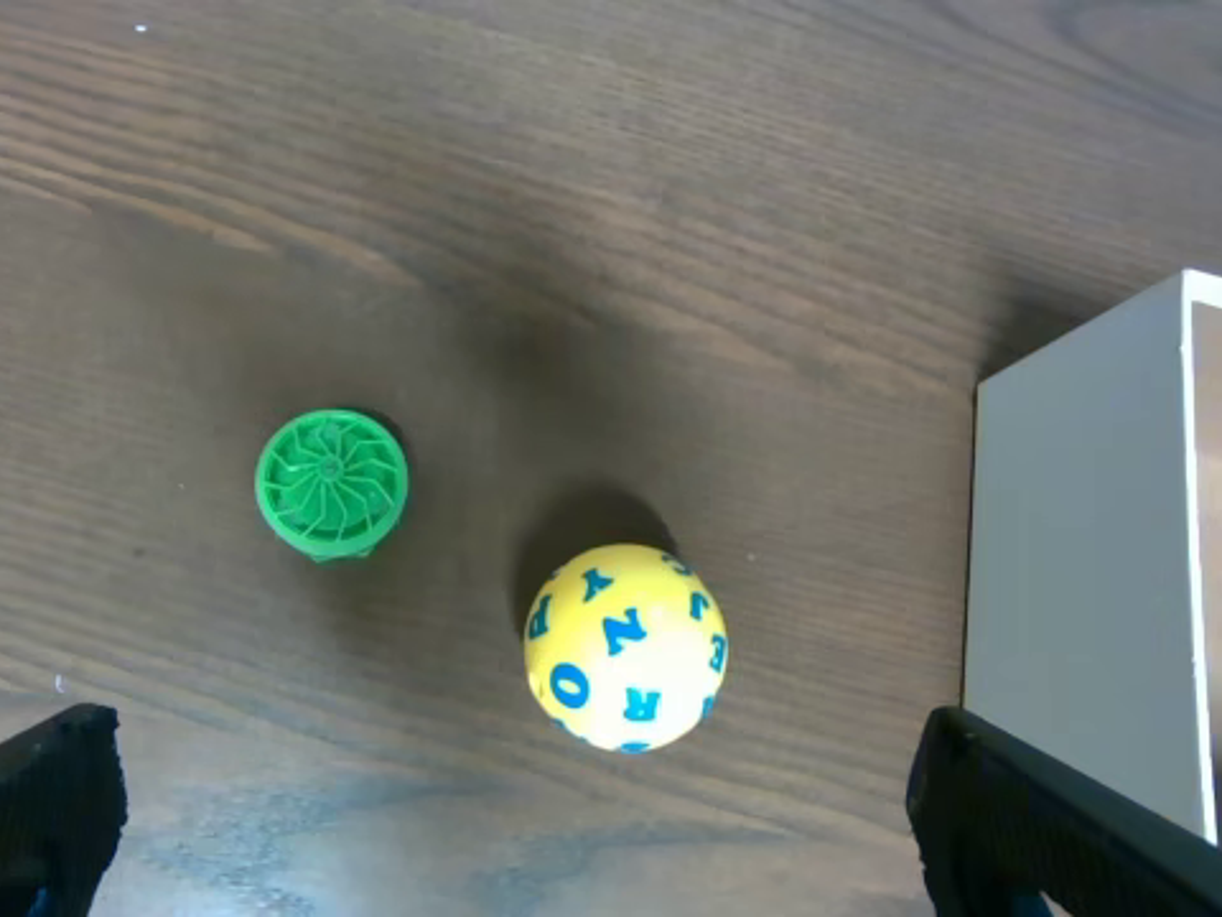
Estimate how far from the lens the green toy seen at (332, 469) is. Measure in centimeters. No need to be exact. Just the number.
28
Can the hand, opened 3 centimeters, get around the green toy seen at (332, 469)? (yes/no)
No
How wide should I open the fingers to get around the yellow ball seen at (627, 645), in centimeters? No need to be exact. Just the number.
6
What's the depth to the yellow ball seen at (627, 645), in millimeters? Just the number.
244
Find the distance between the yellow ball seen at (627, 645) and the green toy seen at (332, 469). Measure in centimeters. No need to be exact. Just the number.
12
